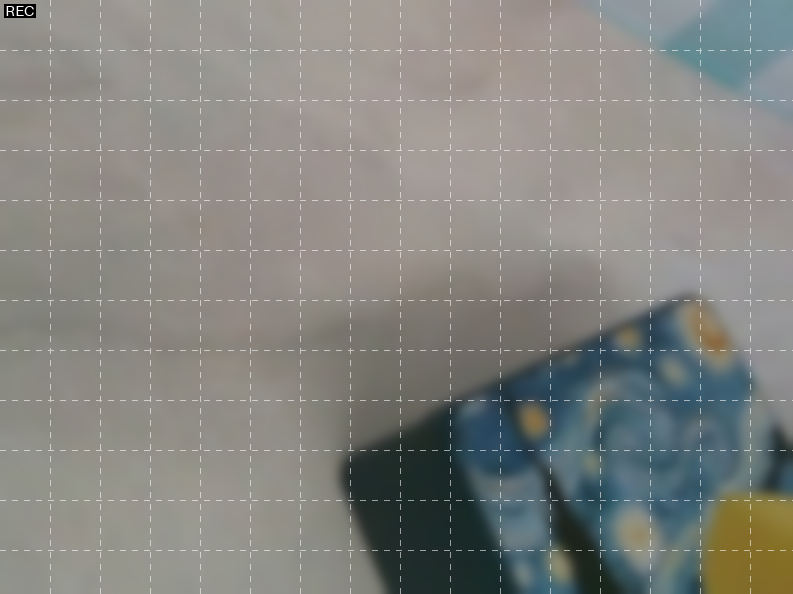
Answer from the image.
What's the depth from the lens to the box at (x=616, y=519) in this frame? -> Depth: 27.0 cm.
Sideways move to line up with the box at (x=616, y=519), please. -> Just about 10.8 cm to the right.
